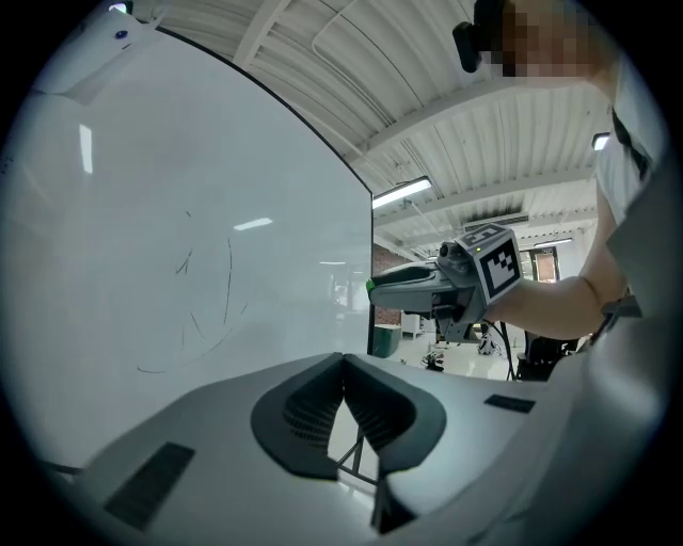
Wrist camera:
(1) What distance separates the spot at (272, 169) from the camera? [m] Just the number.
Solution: 0.3
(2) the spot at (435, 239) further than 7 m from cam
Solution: no
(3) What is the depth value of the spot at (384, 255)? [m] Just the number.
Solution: 4.3
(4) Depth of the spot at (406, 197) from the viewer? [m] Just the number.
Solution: 2.3
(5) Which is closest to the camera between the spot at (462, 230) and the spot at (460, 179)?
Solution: spot at (460, 179)
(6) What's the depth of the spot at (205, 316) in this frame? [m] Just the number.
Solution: 0.2
